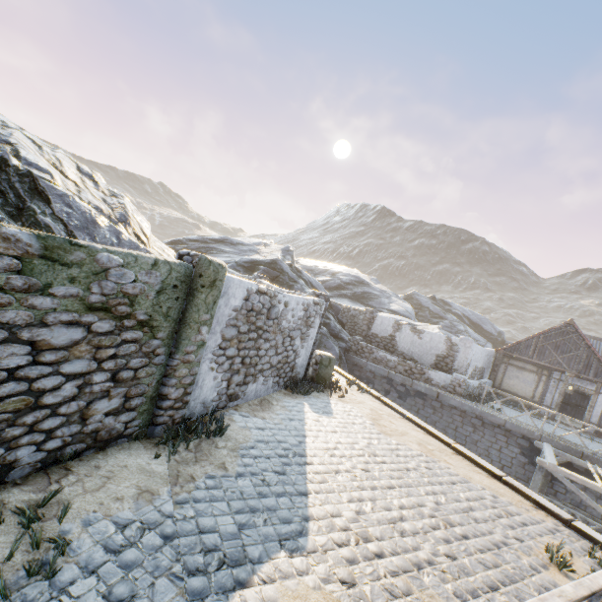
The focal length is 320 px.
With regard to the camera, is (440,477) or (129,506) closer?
(129,506)

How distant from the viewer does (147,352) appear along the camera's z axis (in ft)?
16.0

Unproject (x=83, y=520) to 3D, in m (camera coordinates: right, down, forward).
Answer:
(-2.44, 2.46, 3.49)

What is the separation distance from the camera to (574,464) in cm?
1384

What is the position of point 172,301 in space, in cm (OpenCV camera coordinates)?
(-206, 1, 504)

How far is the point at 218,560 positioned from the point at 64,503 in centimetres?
176

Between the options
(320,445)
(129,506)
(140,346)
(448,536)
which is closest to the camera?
(129,506)

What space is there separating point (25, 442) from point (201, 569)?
100 inches

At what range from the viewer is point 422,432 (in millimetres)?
9830

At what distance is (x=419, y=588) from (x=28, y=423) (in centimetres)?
520

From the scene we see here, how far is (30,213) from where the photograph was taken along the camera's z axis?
17.7ft

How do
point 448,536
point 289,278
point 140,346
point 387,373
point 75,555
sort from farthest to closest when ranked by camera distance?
point 289,278 > point 387,373 > point 448,536 > point 140,346 > point 75,555

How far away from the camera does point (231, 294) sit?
628cm

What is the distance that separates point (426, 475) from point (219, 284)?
6.14 m

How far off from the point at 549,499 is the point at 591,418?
303 inches

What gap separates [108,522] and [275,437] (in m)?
3.52

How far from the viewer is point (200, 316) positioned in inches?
216

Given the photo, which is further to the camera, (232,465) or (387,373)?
(387,373)

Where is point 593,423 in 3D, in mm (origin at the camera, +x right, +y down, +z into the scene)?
(16519, 6922, 17987)

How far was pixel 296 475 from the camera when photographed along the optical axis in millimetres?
5550

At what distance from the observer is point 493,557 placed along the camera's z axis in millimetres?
5001

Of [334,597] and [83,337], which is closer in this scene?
[334,597]

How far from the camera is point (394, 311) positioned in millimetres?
31451
